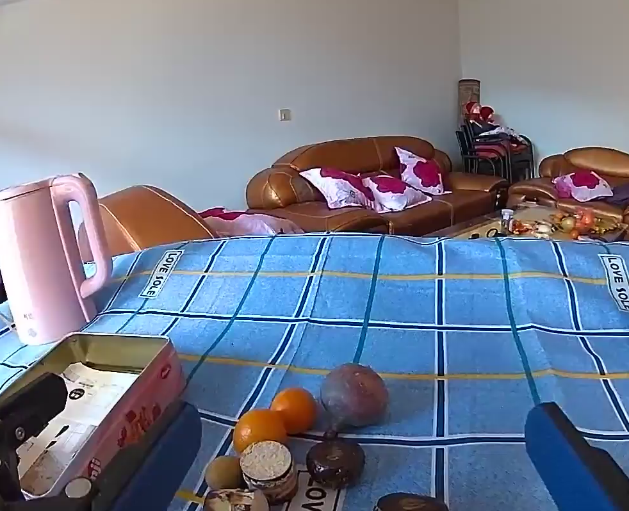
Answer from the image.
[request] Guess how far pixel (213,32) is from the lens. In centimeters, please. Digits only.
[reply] 236.7
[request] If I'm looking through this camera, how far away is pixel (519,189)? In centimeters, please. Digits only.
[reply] 306.4
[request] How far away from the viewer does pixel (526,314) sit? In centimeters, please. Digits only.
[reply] 37.7
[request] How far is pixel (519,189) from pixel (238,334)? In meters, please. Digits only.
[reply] 3.300
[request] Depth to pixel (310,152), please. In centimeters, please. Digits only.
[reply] 285.0
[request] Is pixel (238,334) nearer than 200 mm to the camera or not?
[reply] No.
